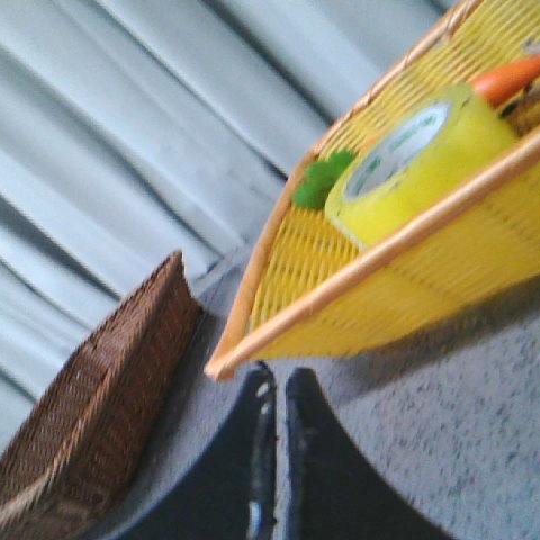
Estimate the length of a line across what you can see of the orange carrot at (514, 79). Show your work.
Physical size ≈ 1.8 cm
Opposite edges: (508, 63), (519, 91)
Apparent size = √((519 - 508)² + (91 - 63)²) = 30 px
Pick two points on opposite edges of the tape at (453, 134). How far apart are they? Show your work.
Physical size ≈ 10.5 cm
Opposite edges: (333, 222), (490, 106)
Apparent size = √((490 - 333)² + (222 - 106)²) = 195 px
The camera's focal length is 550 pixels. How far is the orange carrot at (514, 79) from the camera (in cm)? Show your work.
Depth = focal length · physical size / apparent size = 550 · 1.8 / 30 = 33.0 cm
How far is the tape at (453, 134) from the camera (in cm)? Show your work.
Depth = focal length · physical size / apparent size = 550 · 10.5 / 195 = 29.6 cm
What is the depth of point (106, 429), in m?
0.42
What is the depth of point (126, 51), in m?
0.61
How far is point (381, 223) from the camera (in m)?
0.30
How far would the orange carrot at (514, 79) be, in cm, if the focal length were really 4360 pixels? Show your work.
Depth = focal length · physical size / apparent size = 4360 · 1.8 / 30 = 261.6 cm
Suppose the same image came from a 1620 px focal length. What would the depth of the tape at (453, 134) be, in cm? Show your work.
Depth = focal length · physical size / apparent size = 1620 · 10.5 / 195 = 87.2 cm
